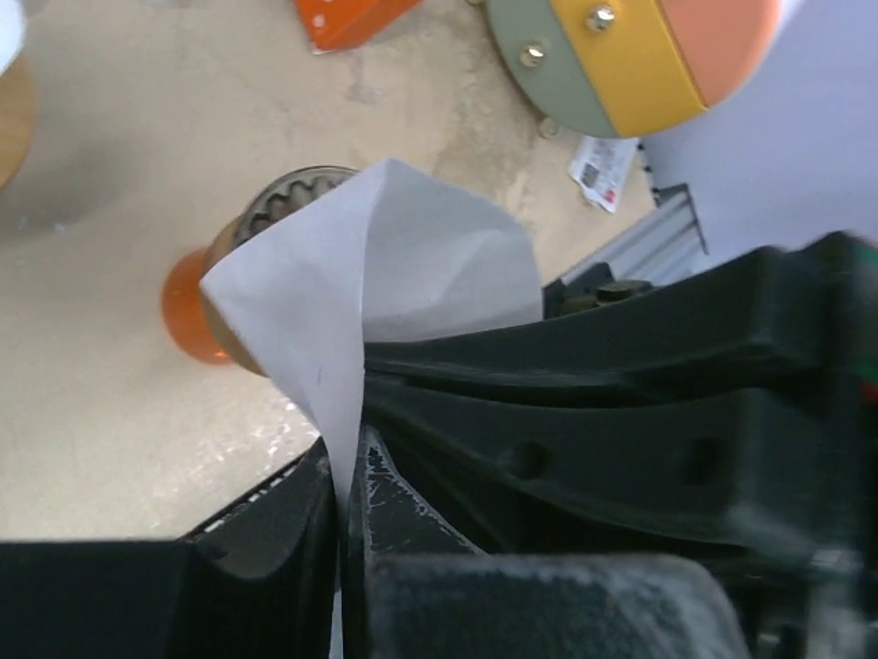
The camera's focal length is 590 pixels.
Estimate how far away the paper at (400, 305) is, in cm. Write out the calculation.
Actual span: about 7.1 cm
Opposite edges: (278, 385), (521, 228)
Span in pixels = sqrt((521 - 278)^2 + (385 - 228)^2) = 289 px
Distance from the camera = focal length * actual span / span in pixels = 590 * 7.1 / 289 = 14.5 cm
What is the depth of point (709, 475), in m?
0.083
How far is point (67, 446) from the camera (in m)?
0.392
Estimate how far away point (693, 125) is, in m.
0.709
